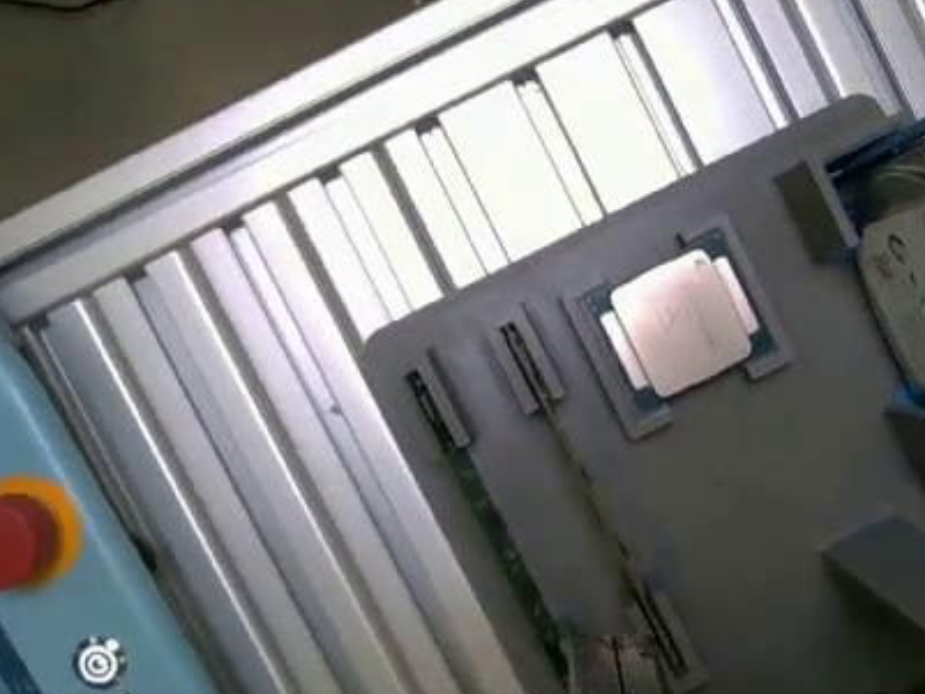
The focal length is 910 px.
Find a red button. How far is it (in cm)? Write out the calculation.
Pixel: (3, 538)
Edge pixels: (2, 496), (2, 589)
Size in the image = 589 - 496 = 93 px
True size ≈ 2.8 cm
Distance = focal length × true size / size in the image = 910 × 2.8 / 93 = 27.4 cm
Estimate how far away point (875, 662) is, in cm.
33.2
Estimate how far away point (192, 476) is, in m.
0.336
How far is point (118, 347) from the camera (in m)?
0.335
